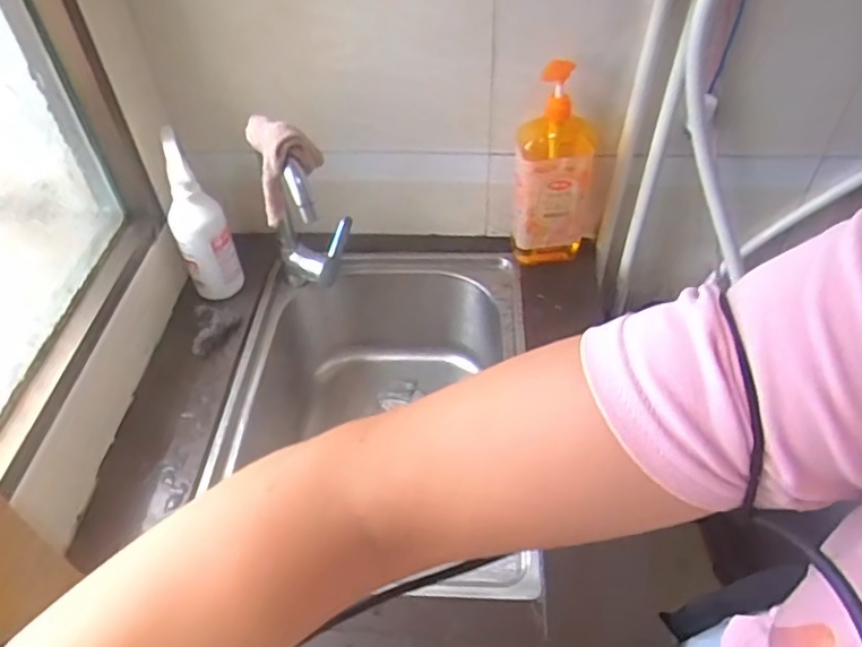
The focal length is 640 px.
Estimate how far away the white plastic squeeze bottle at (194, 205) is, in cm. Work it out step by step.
Edges: (161, 128), (232, 296)
True span ≈ 24.8 cm
Span in the image = √((232 - 161)² + (296 - 128)²) = 182 px
Depth = focal length × true span / span in the image = 640 × 24.8 / 182 = 87.2 cm
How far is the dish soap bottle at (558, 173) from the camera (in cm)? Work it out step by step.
Edges: (559, 58), (550, 261)
True span ≈ 28.8 cm
Span in the image = √((559 - 550)² + (261 - 58)²) = 203 px
Depth = focal length × true span / span in the image = 640 × 28.8 / 203 = 90.8 cm
